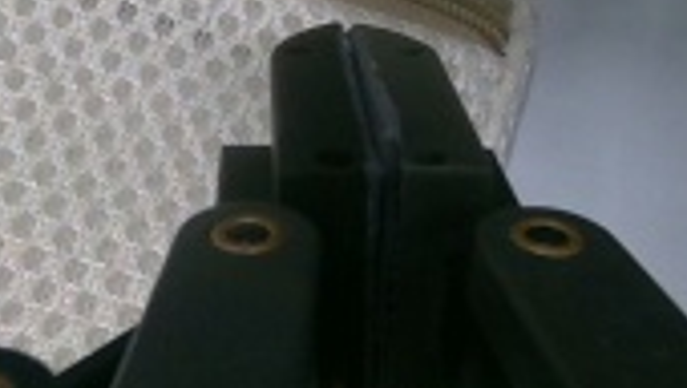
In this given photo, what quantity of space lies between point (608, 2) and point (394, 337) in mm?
75

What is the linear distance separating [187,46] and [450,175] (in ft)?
0.137

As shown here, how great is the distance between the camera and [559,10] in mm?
128

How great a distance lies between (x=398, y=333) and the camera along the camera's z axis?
0.254 ft

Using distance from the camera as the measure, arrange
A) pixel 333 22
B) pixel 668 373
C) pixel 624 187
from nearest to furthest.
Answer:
pixel 668 373
pixel 333 22
pixel 624 187

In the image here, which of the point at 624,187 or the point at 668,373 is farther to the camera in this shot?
the point at 624,187

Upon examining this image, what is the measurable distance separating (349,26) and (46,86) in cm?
3.8

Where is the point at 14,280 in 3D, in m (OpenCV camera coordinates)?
(-0.035, 0.009, 0.092)

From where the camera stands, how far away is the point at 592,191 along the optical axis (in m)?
0.117

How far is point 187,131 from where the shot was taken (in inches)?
3.92

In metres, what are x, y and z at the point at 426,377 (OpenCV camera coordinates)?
(0.007, 0.016, 0.079)

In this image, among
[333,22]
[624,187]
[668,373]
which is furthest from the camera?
[624,187]

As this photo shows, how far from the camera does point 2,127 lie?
104 millimetres

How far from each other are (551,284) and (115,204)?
0.051 m

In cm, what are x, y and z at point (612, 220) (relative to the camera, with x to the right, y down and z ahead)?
(3.4, 0.3, 11.5)

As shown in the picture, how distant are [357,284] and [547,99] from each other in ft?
0.186

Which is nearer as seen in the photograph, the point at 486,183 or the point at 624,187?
the point at 486,183

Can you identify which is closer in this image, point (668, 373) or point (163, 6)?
point (668, 373)

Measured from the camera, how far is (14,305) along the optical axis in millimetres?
91

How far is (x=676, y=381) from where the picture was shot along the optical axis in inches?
2.23

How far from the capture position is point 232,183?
81 mm

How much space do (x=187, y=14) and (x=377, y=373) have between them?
0.161 ft

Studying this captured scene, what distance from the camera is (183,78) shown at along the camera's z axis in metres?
0.101
